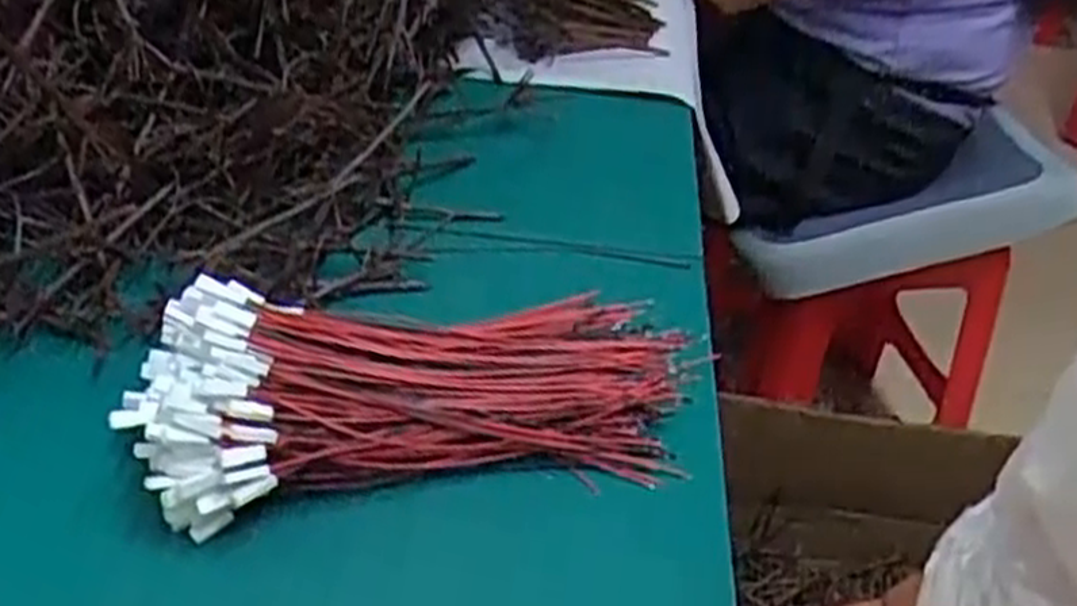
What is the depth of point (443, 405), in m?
0.488
